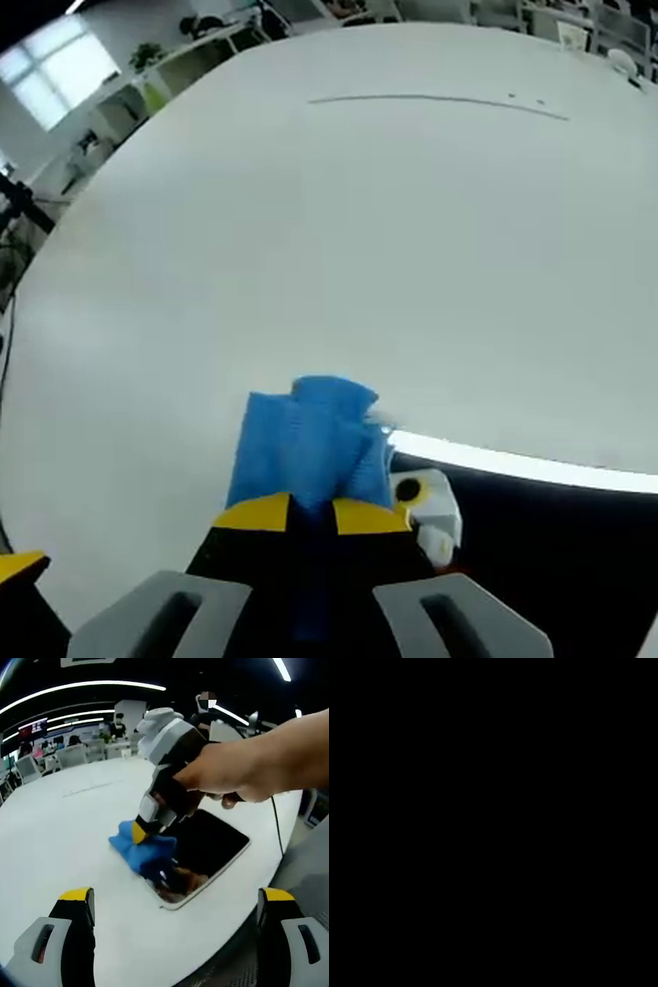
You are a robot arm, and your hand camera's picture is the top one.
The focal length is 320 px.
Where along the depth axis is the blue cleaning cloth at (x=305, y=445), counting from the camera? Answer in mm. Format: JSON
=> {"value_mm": 105}
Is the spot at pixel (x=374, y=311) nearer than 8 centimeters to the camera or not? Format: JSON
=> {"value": false}
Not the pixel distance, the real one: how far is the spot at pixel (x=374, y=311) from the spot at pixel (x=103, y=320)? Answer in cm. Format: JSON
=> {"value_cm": 22.1}
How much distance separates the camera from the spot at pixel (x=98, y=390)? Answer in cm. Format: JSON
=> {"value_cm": 19.2}
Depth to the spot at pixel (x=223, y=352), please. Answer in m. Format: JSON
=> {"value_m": 0.180}
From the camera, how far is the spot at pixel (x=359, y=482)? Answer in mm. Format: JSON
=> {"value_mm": 105}
